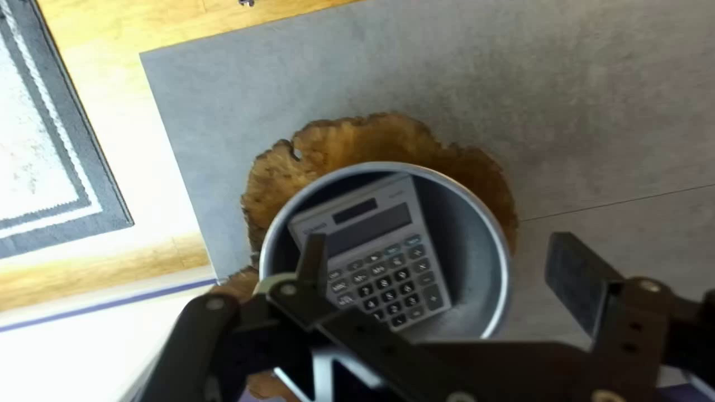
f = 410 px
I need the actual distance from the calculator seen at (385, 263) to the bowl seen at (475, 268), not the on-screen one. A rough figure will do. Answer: 7cm
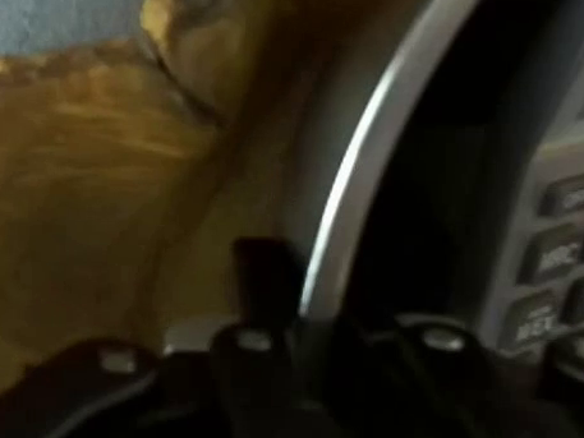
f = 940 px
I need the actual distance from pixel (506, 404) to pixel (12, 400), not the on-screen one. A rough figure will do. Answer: 6cm
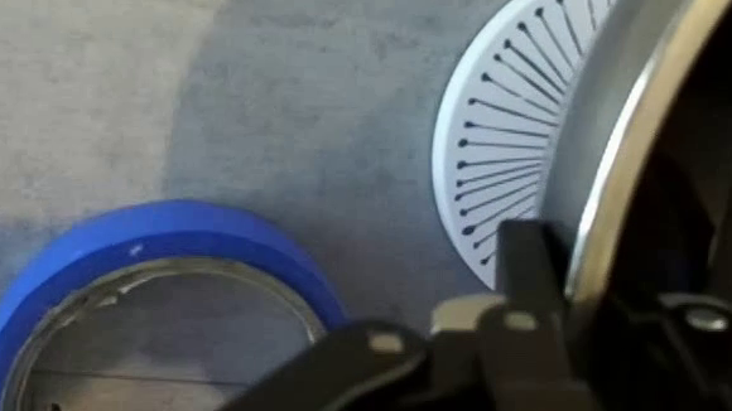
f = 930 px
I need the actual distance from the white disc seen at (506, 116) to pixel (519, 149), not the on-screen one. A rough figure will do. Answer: 1cm
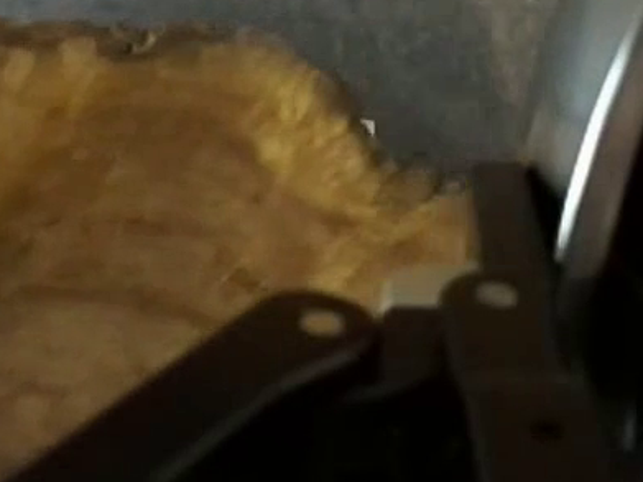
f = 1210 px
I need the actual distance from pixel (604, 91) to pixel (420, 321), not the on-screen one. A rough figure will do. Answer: 4cm
